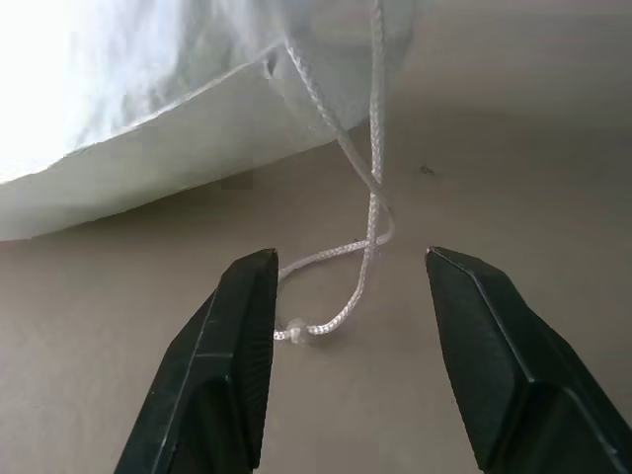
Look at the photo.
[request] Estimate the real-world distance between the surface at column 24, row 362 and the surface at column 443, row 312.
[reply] About 6.5 in.
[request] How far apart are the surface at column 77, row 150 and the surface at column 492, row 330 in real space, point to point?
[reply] My estimate is 5.9 in.
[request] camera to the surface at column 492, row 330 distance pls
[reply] 2.6 in, roughly.
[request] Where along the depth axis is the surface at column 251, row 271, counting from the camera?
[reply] I'd say 3.3 in.
